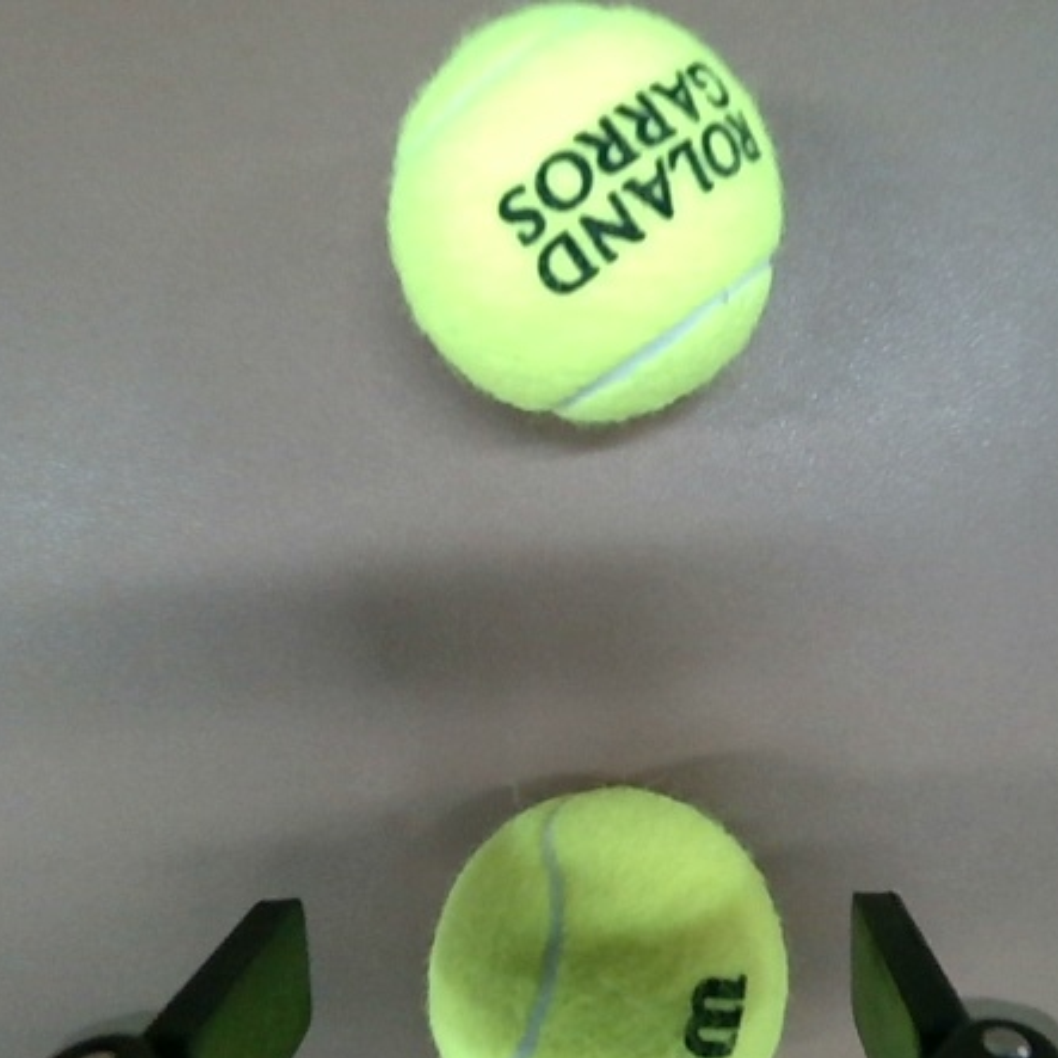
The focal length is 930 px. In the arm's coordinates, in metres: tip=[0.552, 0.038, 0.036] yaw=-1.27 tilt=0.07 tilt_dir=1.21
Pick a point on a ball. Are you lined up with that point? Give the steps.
Ball: at (607, 968)
Spot straight below the gripper: (579, 913)
Offset right in the image ≈ 0.006 m
Offset up in the image ≈ -0.001 m
Image right, in the arm's axes = (cos(yaw), sin(yaw)) = (cos(-1.27), sin(-1.27)) = (0.296, -0.955)
Image up, in the arm's axes = (-sin(yaw), cos(yaw)) = (0.955, 0.296)
Move = offset right · image right + offset up · image up = 0.006 · (0.296, -0.955) + (-0.001) · (0.955, 0.296) = (0.001, -0.006) m
Target = tip + move = (0.552, 0.038) + (0.001, -0.006) = (0.553, 0.032) m
Length of the move = √(0.001² + (-0.006)²) = 0.006 m
Lined up (within 0.02 m)? 0.006 < 0.02, so yes
